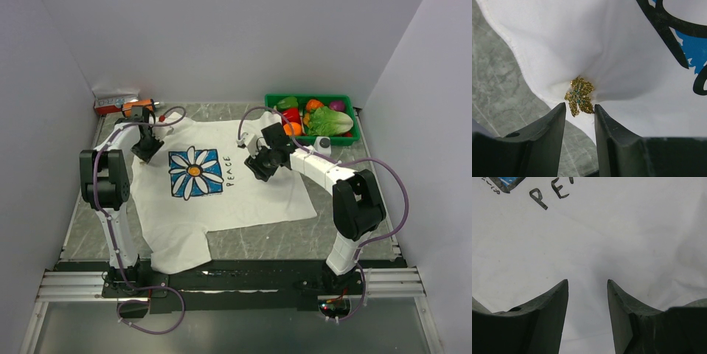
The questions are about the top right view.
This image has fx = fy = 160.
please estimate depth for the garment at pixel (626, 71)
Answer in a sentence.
Measured from the camera, the garment at pixel (626, 71) is 5.8 inches away.
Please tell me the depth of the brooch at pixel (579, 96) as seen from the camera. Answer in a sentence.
The camera depth at the brooch at pixel (579, 96) is 6.1 inches.
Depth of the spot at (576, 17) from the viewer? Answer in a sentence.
From the lens, the spot at (576, 17) is about 5.0 inches away.
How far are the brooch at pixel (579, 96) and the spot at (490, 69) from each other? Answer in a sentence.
A straight line from the brooch at pixel (579, 96) to the spot at (490, 69) would be 4.6 inches long.
